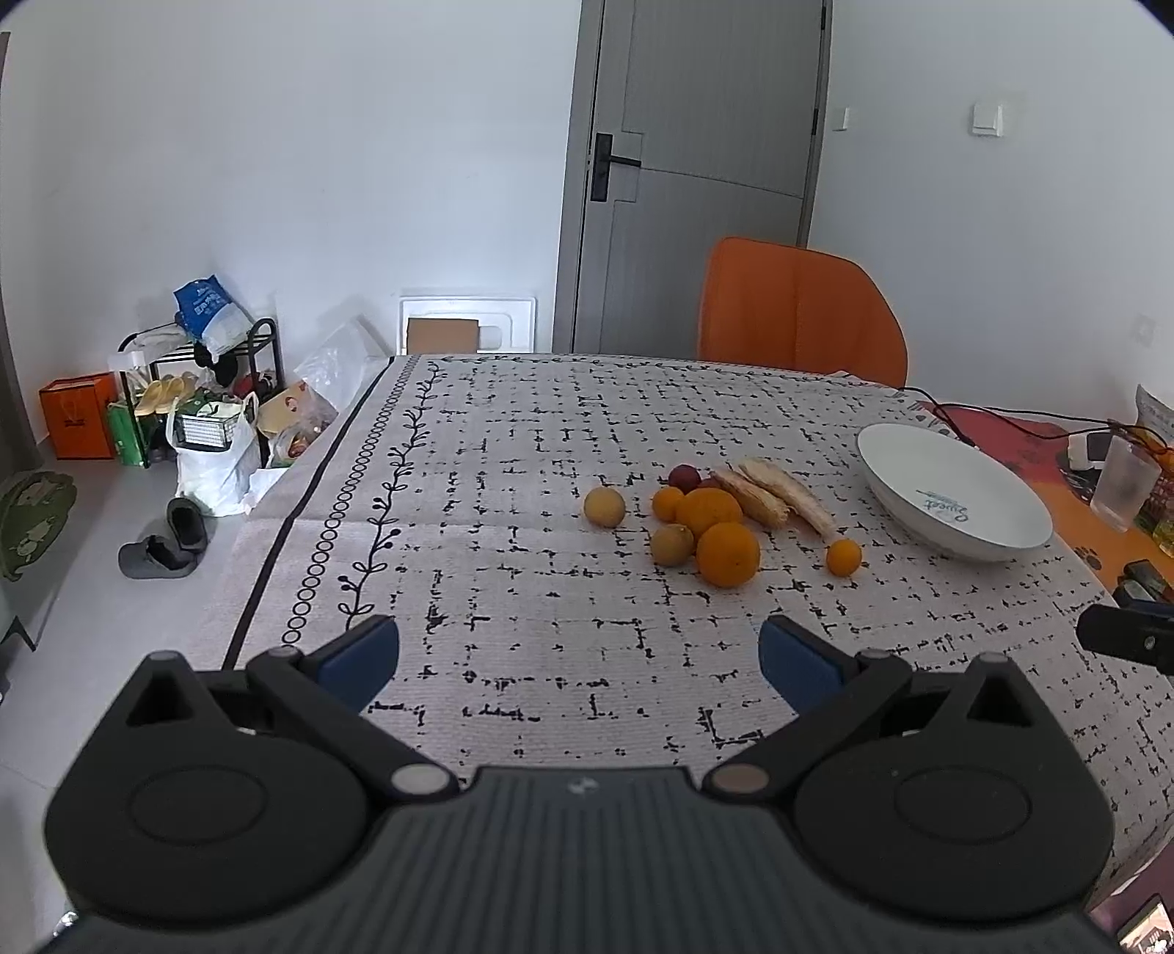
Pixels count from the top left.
From this view, does the small orange located at (x=727, y=551) appear narrower than 2 centimeters?
(A) Yes
(B) No
B

the spot where the small yellow-brown round fruit located at (x=605, y=508) is: what camera-relative move (left/right, up/down, forward/back) gets the small orange located at (x=727, y=551) there?
(A) 6.9 centimeters left / 2.4 centimeters down / 4.7 centimeters forward
(B) 6.9 centimeters right / 2.4 centimeters down / 4.7 centimeters forward
(C) 6.9 centimeters right / 2.4 centimeters up / 4.7 centimeters forward
(D) 6.9 centimeters left / 2.4 centimeters up / 4.7 centimeters forward
D

